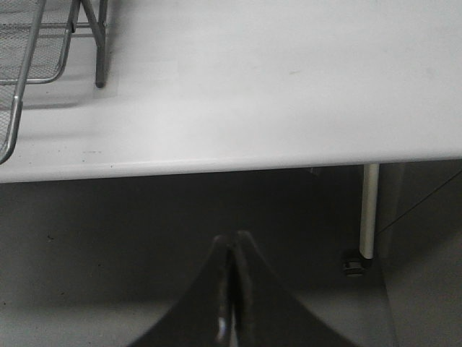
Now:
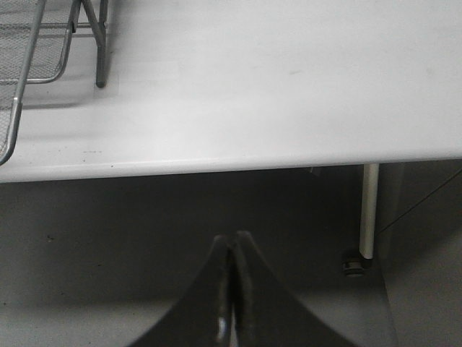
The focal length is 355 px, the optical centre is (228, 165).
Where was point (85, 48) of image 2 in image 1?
[85, 48]
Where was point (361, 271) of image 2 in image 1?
[361, 271]
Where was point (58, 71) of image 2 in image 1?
[57, 71]
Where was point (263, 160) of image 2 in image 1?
[264, 160]
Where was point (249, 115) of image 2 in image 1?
[249, 115]
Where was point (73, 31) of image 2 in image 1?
[73, 31]
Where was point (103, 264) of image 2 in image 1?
[103, 264]
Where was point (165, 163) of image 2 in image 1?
[165, 163]
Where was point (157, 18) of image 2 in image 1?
[157, 18]
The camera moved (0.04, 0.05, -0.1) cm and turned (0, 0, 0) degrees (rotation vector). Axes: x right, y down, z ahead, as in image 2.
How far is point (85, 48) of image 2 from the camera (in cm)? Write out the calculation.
Match in image 1: (85, 48)
Lens distortion: small
Corrected for the turn = (85, 48) rotated by (0, 0, 0) degrees = (85, 48)
Parallax in x = 85 - 85 = 0 px, too small to triangulate
Depth ~ 47.6 cm
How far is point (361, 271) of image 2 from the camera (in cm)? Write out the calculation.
Match in image 1: (361, 271)
Lens distortion: small
Corrected for the turn = (361, 271) rotated by (0, 0, 0) degrees = (361, 271)
Parallax in x = 361 - 361 = 0 px, too small to triangulate
Depth ~ 105.7 cm
